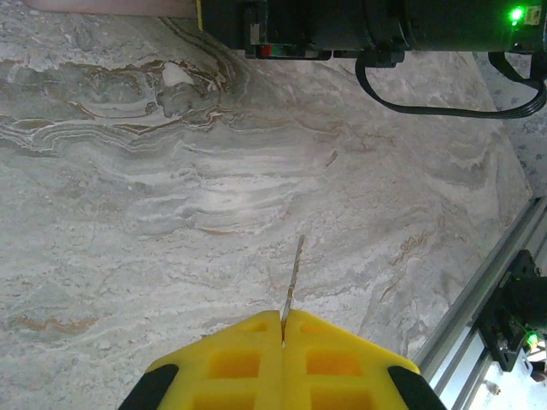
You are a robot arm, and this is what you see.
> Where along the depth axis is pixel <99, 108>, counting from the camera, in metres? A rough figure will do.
0.20 m
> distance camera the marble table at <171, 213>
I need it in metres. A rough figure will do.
0.21 m
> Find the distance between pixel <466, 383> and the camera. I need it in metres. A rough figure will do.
0.34 m
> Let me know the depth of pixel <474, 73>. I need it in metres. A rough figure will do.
0.57 m
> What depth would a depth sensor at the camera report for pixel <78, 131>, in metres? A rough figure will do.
0.19 m
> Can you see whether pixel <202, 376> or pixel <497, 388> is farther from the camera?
pixel <497, 388>
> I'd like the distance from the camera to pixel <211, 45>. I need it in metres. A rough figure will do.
0.26 m
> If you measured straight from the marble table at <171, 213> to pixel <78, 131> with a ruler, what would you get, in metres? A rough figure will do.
0.07 m
